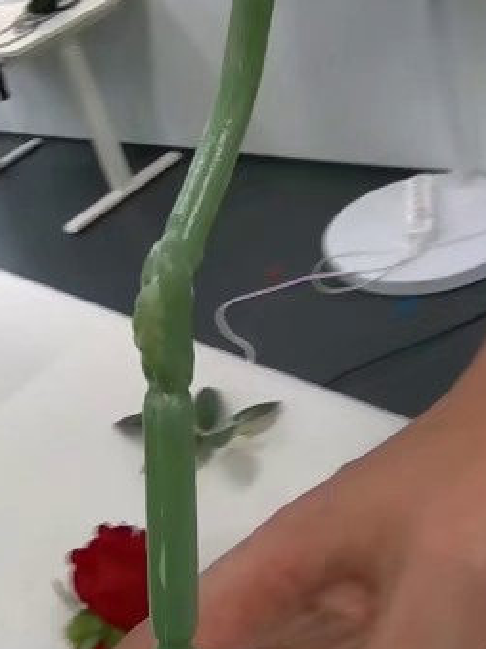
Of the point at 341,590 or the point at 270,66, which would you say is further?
the point at 270,66

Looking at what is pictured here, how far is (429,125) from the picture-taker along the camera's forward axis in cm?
228.7

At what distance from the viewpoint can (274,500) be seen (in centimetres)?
56.6

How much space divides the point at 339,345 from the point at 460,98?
0.808m

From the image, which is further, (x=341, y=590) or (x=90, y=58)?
(x=90, y=58)

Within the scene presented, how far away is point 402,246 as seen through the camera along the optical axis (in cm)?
206.3

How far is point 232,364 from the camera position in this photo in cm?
71.0

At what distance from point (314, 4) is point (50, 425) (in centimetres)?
190.9

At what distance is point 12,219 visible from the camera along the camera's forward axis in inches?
123.06

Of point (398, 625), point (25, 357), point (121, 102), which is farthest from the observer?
point (121, 102)

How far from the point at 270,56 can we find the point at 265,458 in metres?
2.133

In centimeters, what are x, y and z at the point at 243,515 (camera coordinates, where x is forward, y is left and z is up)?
(56.2, 0.0, -14.1)

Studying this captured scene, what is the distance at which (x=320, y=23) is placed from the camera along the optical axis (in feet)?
7.475

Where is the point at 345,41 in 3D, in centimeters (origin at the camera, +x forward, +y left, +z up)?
(226.8, -30.4, 84.9)

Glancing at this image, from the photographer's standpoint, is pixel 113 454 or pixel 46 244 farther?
pixel 46 244

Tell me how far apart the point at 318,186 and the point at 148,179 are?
782mm

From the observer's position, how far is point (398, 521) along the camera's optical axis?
0.191 m

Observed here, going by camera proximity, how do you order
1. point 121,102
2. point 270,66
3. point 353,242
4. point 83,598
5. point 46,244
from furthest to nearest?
1. point 121,102
2. point 46,244
3. point 270,66
4. point 353,242
5. point 83,598

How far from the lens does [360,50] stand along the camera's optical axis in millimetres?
2256

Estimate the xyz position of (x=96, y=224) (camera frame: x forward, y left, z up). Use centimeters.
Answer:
(285.3, 56.4, 38.3)

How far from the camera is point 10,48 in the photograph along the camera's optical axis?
2.391 m

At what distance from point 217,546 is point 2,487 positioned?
224mm

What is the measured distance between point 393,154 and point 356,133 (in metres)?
0.139
